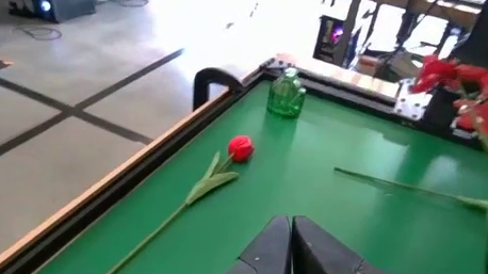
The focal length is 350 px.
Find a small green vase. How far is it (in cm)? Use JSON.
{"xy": [287, 93], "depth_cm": 62.1}
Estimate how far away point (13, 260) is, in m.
0.341
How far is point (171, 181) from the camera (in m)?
0.476
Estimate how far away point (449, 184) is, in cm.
55.4
